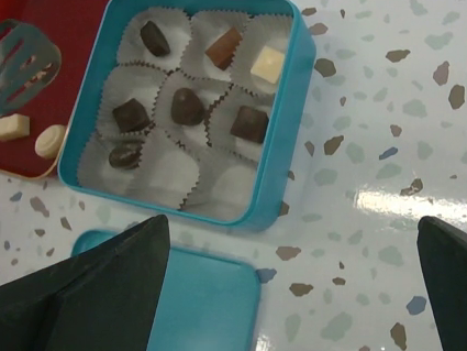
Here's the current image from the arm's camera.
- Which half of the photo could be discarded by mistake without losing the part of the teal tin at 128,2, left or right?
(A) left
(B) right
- B
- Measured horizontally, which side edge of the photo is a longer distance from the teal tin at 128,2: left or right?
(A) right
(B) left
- A
